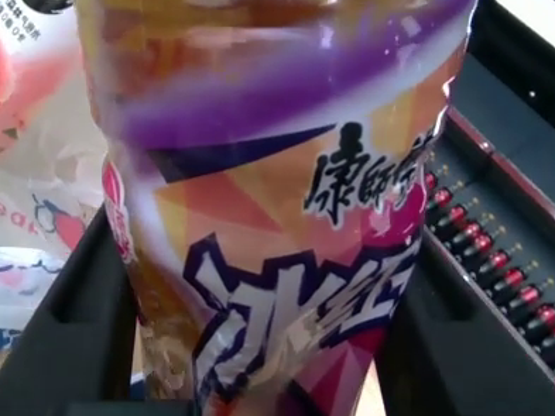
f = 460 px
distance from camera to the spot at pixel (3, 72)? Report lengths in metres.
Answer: Around 0.232 m.
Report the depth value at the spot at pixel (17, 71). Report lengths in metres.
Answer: I'd estimate 0.235 m.
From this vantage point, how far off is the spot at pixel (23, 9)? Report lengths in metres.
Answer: Around 0.222 m.
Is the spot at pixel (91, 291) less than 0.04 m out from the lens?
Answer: nope
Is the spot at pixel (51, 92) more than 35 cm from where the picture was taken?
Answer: nope
